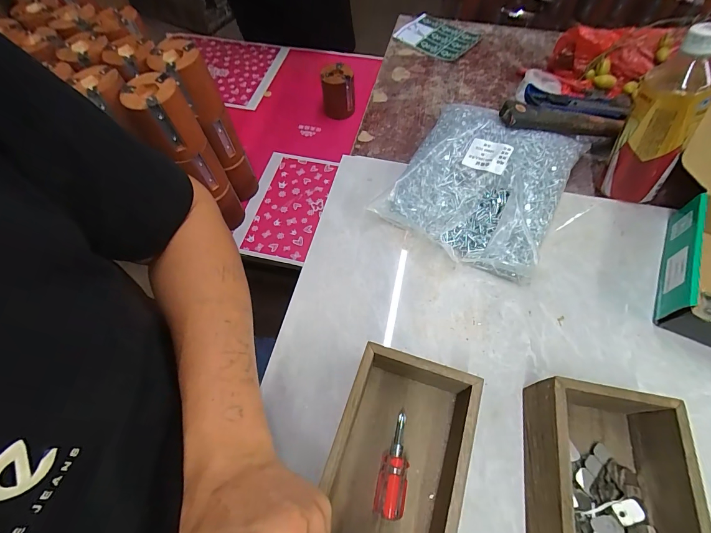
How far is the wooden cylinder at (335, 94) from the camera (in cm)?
85.4
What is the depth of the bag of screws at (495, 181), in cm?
42.8
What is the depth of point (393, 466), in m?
0.286
